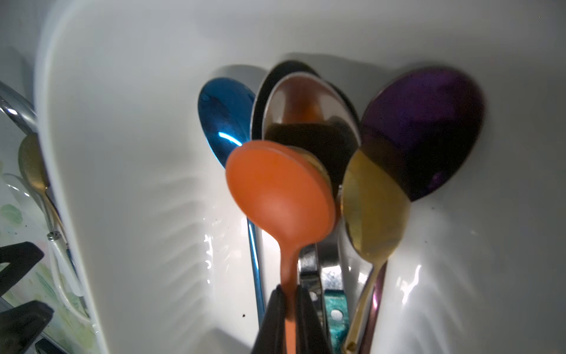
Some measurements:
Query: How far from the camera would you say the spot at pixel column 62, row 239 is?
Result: Its depth is about 20.0 centimetres.
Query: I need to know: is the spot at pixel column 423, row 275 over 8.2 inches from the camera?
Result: no
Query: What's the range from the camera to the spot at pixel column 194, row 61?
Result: It's about 9.1 centimetres away.
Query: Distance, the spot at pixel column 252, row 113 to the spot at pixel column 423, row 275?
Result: Around 11.6 centimetres.
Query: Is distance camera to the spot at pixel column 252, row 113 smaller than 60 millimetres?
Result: no
